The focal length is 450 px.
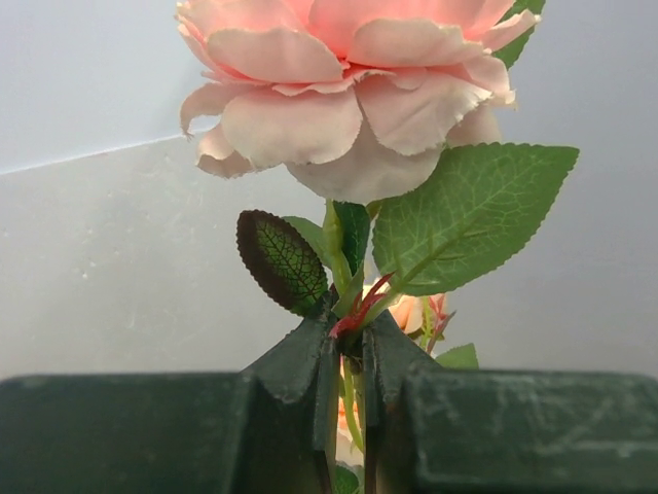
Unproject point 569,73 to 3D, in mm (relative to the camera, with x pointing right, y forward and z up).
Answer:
(272, 485, 196)

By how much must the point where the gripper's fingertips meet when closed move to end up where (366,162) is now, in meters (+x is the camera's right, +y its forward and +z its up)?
(0.001, -0.065, 0.035)

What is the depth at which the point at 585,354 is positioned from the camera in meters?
0.592

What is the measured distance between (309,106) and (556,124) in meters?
0.529

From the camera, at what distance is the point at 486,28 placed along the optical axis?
0.078 meters

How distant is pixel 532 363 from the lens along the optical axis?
668 millimetres

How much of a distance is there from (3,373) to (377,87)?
54.0 centimetres

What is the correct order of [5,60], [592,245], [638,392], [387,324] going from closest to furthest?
[638,392]
[387,324]
[5,60]
[592,245]

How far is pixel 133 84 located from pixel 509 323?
601mm

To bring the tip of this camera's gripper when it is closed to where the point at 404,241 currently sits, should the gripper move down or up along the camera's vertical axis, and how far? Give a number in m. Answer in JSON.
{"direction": "up", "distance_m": 0.020}

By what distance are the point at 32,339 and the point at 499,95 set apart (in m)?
0.539

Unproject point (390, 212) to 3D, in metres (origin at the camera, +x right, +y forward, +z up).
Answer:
(0.014, 0.099, 0.008)

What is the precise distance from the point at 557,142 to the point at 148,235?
0.501 m

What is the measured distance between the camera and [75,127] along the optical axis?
465mm

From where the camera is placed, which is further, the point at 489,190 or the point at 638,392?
the point at 489,190

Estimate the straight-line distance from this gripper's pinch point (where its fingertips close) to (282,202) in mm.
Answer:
509

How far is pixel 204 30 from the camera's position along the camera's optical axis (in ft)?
0.268

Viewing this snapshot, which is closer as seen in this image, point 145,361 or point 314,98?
point 314,98

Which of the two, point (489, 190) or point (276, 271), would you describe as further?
point (276, 271)

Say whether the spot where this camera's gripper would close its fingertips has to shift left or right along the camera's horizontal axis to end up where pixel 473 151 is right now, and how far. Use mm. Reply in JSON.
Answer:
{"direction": "right", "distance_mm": 22}

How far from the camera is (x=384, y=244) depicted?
103 millimetres

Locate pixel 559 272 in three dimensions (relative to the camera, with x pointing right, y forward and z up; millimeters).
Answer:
(312, 579, -34)

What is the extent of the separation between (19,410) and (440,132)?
7.0 centimetres

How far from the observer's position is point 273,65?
7.7 cm

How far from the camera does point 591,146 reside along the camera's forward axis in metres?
0.492

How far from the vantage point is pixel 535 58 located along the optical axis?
1.660ft

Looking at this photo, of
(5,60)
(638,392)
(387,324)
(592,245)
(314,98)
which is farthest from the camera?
(592,245)
